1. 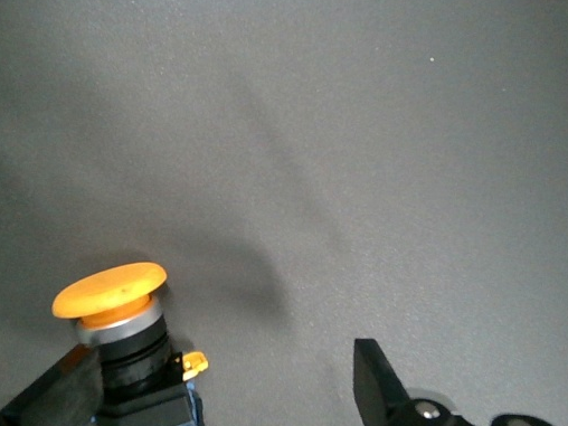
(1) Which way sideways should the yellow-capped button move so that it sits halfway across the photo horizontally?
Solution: right
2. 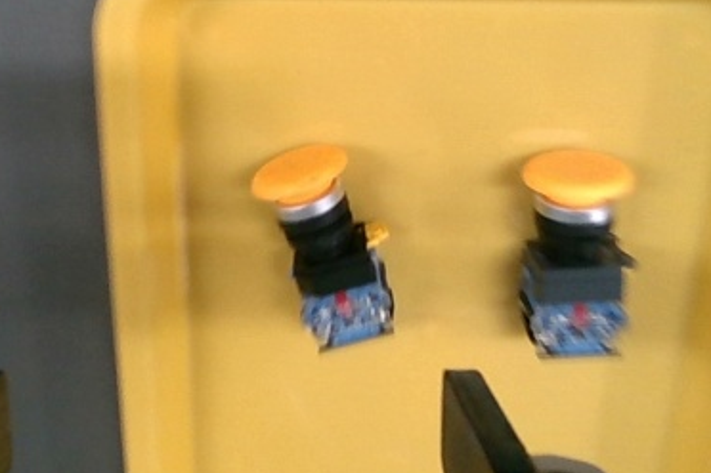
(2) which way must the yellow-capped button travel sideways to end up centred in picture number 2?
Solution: left
